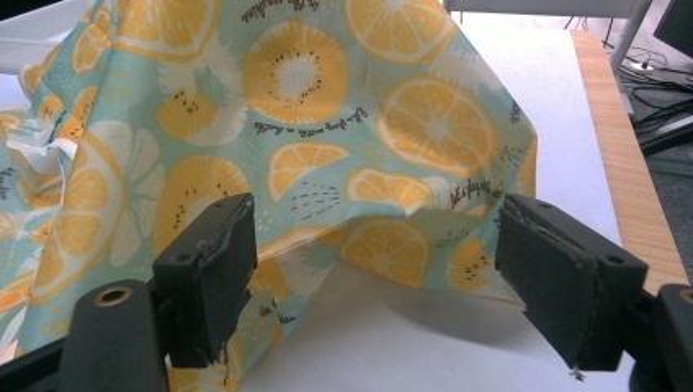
Q: The surface at (496, 116) is less than 0.2m from camera, true?
A: yes
Q: The surface at (54, 124) is less than 0.4m from camera, true?
A: yes
Q: The surface at (564, 77) is less than 0.21m from camera, true?
A: no
Q: The surface at (288, 302) is less than 0.19m from camera, true?
A: yes
Q: The surface at (512, 317) is less than 0.4m from camera, true?
A: yes
Q: The surface at (546, 108) is less than 0.42m from camera, true?
A: yes
Q: Quick one: depth of the surface at (424, 77)?
A: ~0.143m
